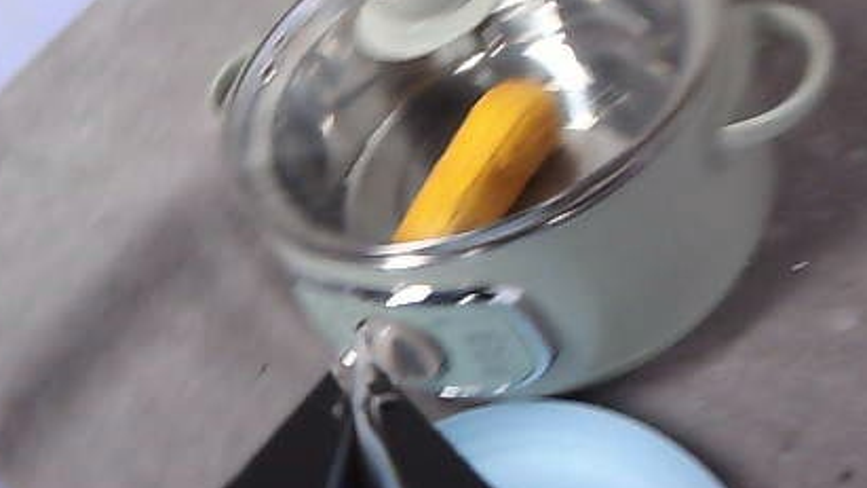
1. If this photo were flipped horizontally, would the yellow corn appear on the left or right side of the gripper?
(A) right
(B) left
(B)
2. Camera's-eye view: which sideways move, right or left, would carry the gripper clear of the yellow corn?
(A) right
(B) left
(B)
